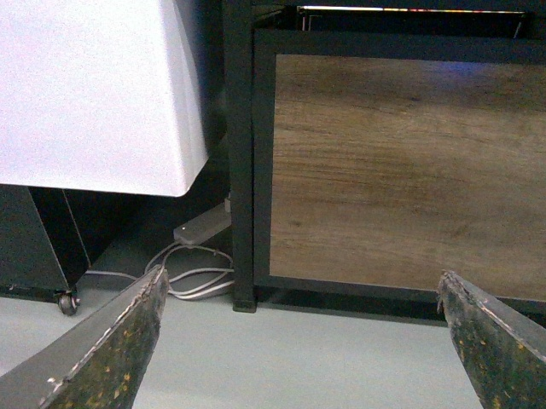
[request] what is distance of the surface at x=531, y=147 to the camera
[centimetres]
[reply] Its depth is about 45.8 centimetres.
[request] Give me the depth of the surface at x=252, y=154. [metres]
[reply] About 0.520 metres.
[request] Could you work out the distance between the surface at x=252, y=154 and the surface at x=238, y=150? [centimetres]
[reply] Somewhere around 2.2 centimetres.
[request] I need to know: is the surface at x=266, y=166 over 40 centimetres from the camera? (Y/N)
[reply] Y
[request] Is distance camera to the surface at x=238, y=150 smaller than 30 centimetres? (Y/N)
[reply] N
